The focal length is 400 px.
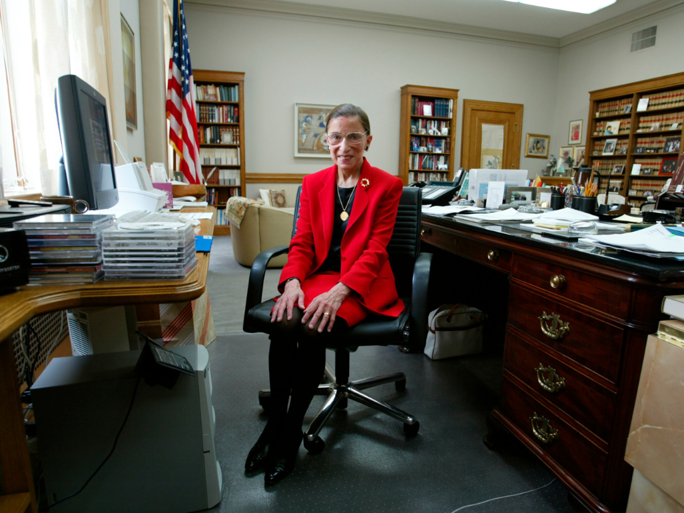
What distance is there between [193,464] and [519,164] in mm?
7196

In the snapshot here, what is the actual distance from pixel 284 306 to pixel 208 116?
16.3 ft

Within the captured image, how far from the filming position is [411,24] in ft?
20.0

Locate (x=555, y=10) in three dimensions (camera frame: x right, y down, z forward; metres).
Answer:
(2.96, -3.40, 5.56)

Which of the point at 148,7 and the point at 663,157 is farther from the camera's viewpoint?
the point at 663,157

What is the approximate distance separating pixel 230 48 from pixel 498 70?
14.0 ft

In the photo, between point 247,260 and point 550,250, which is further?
point 247,260

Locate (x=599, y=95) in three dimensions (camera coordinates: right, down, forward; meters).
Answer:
(3.84, -2.40, 5.99)

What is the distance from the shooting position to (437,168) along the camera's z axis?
6.50 metres

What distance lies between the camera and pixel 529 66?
6.76m

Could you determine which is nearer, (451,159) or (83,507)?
(83,507)

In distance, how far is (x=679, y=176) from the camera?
1.83 metres

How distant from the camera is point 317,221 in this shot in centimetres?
153

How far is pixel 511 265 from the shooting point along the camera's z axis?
1.40 metres

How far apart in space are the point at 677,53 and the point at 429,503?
6528 millimetres

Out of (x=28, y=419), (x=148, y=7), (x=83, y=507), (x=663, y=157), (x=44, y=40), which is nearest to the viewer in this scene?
(x=83, y=507)

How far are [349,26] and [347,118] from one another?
5.31 meters

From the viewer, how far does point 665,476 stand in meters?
0.91

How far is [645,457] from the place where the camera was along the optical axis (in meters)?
0.95

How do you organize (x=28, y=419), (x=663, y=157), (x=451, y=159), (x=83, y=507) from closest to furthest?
1. (x=83, y=507)
2. (x=28, y=419)
3. (x=663, y=157)
4. (x=451, y=159)

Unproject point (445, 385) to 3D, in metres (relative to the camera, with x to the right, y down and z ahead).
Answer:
(0.50, 0.62, 1.94)

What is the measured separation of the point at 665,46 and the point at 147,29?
6243 millimetres

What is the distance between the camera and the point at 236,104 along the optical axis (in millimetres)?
5588
